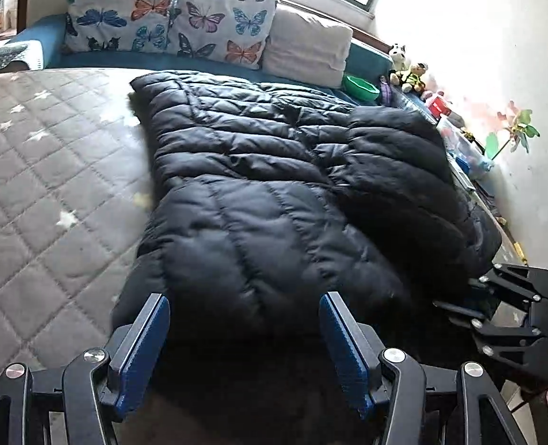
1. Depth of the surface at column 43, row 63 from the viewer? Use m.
0.808 m or so.
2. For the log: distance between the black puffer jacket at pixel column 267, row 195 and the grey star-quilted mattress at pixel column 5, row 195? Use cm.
Looks like 24.9 cm.
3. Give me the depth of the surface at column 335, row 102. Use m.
0.501 m or so.
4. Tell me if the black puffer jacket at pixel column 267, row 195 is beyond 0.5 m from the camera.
No
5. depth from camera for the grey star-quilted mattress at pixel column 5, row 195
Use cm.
It's roughly 19.0 cm from the lens.
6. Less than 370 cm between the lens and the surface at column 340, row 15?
Yes
